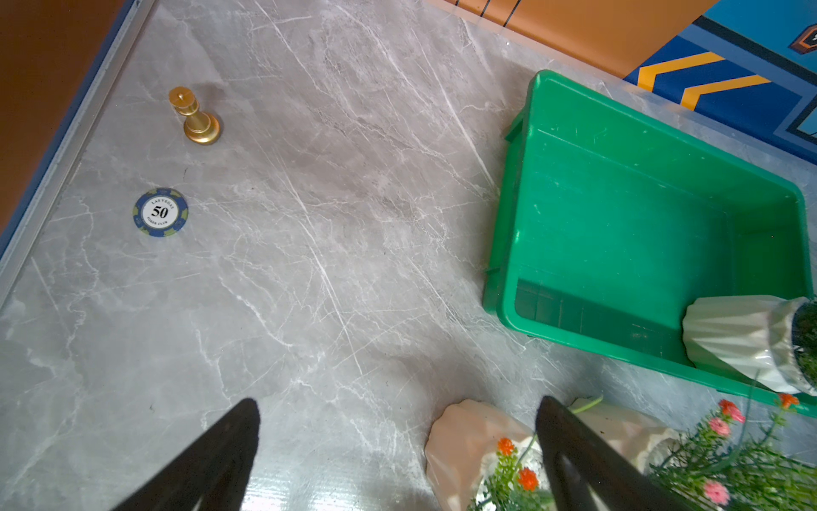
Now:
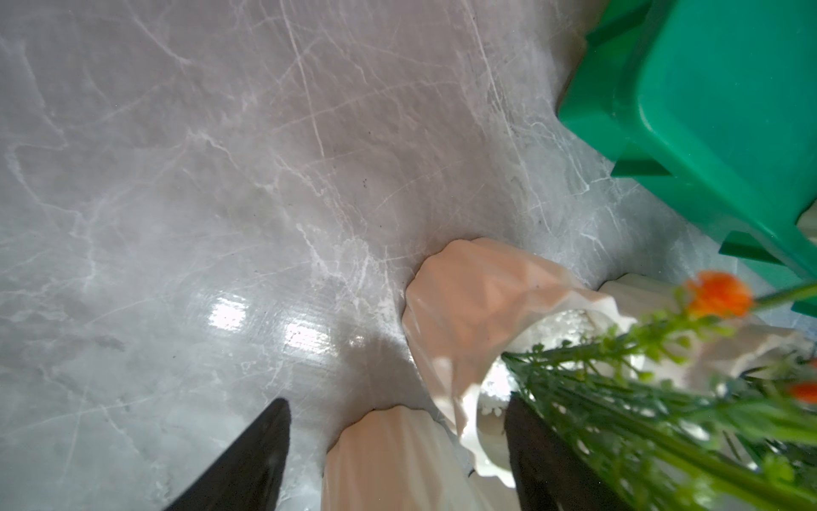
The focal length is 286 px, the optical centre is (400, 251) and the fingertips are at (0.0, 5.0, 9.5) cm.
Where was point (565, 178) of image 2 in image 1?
[508, 346]
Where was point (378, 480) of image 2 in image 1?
out of view
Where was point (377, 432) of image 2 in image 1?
out of view
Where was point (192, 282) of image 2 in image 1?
[291, 476]
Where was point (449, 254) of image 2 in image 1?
[445, 418]
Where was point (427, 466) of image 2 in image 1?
out of view
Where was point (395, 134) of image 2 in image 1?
[400, 350]
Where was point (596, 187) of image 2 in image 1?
[530, 346]
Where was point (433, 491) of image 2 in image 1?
out of view
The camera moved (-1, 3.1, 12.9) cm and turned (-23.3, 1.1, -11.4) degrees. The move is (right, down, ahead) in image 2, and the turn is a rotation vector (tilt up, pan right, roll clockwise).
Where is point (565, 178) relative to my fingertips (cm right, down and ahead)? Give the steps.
Same point in image 1: (508, 346)
Lens distortion: small
With the camera's turn undone = (508, 346) rotated by (23.3, -1.1, 11.4) degrees = (487, 244)
Parallax in x = 487 − 565 = -78 px
Pixels from centre = 487 − 400 = 87 px
Depth = (focal length × move right − pixels from centre × move ahead) ÷ parallax = (286 × (-1) − 87 × 12.9) ÷ (-78) = (-286 − 1122.3) ÷ (-78) = -1408.3 ÷ (-78) = 18.1 cm
Right of the camera ≈ 10.5 cm
Down from the camera ≈ -4.3 cm
Offset = (right, down, depth) − fingertips = (10.5, -4.3, 18.1) − (0.0, 5.0, 9.5) = (10.5, -9.3, 8.6) cm
Between the fingers? no
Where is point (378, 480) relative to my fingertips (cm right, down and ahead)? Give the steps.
Same point in image 1: out of view, so can't triangulate
Depth by eye ≈ 15.1 cm
Right of the camera ≈ -1.1 cm
Down from the camera ≈ 11.3 cm
Offset = (right, down, depth) − fingertips = (-1.1, 11.3, 15.1) − (0.0, 5.0, 9.5) = (-1.1, 6.3, 5.6) cm
Between the fingers? no
